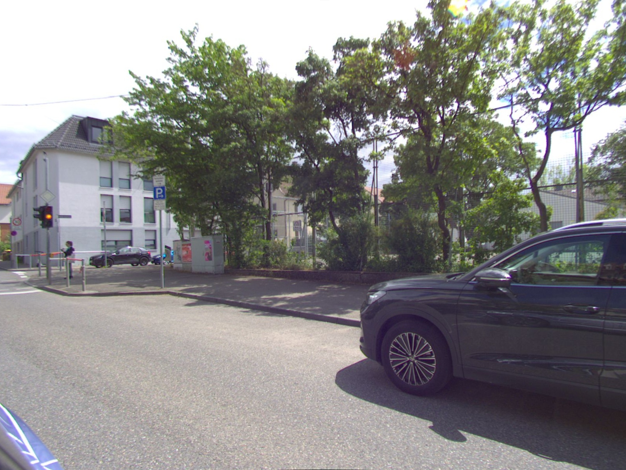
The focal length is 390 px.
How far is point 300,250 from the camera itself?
1447cm

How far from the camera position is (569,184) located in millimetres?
9149

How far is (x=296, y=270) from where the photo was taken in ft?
46.0

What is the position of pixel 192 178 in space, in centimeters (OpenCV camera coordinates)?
(-501, -226, 1641)

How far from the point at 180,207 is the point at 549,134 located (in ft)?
49.5

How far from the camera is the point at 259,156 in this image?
16.0 metres

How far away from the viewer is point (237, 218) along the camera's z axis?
52.7 feet

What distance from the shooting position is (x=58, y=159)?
100 feet

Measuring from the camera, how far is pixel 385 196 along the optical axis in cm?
1156

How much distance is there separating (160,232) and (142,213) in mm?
2263

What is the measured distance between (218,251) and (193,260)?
1532 mm

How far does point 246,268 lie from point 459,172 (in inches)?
363

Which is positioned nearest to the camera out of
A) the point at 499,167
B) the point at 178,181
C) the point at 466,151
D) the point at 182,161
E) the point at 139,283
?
the point at 499,167

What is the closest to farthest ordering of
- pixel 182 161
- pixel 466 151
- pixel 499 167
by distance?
pixel 499 167 → pixel 466 151 → pixel 182 161

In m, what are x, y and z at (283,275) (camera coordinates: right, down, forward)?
(-1.07, 1.43, 14.09)

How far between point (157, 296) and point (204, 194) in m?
5.75

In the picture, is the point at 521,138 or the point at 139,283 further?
the point at 139,283

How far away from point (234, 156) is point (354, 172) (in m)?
4.51

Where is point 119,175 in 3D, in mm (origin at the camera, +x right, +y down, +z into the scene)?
(-16508, -4914, 33912)

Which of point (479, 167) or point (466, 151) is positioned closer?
point (479, 167)

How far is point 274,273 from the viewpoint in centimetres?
1437

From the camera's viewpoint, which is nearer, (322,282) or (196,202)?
(322,282)

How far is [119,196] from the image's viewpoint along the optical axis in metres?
33.6
